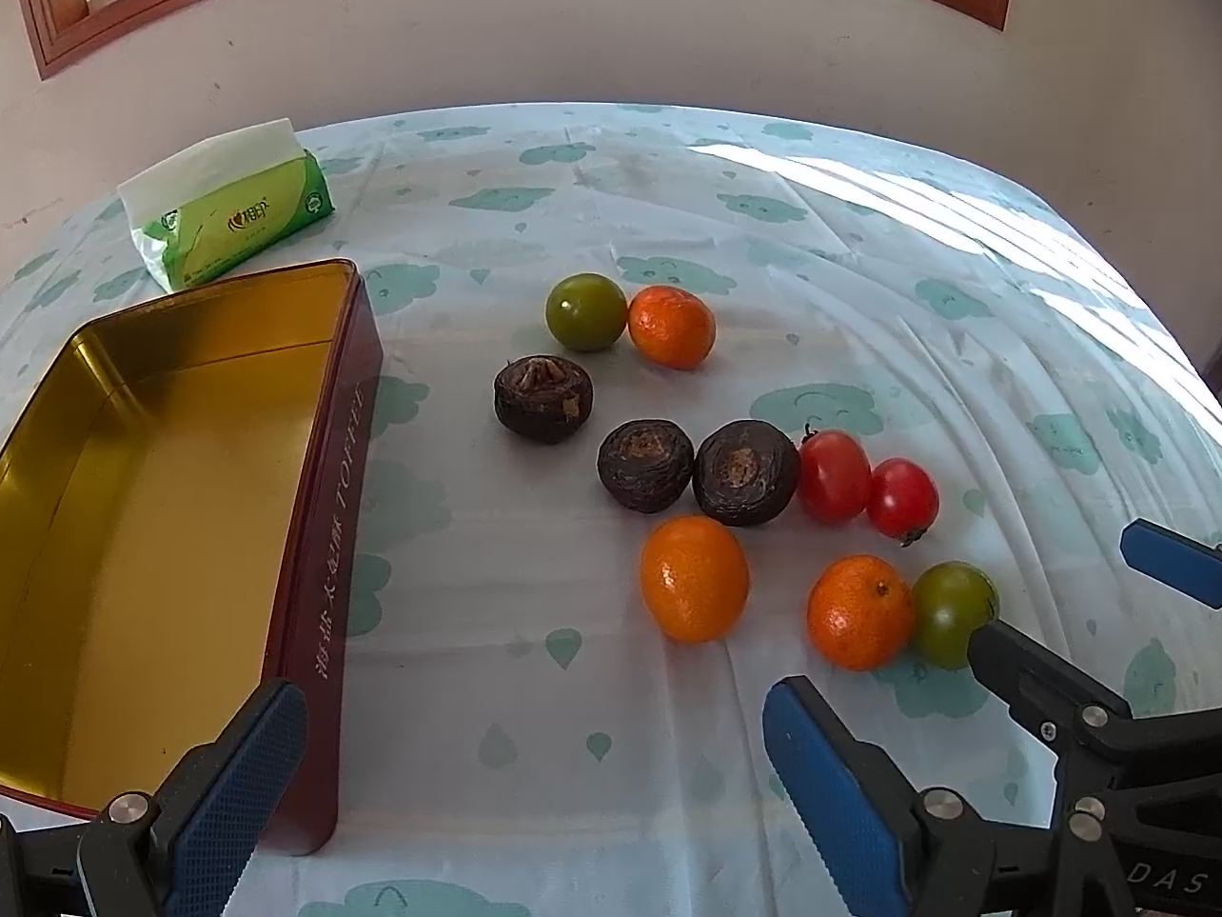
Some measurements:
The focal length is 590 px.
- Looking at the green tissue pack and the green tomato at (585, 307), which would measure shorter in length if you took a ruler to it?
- the green tomato
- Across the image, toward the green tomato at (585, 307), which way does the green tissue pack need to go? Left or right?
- right
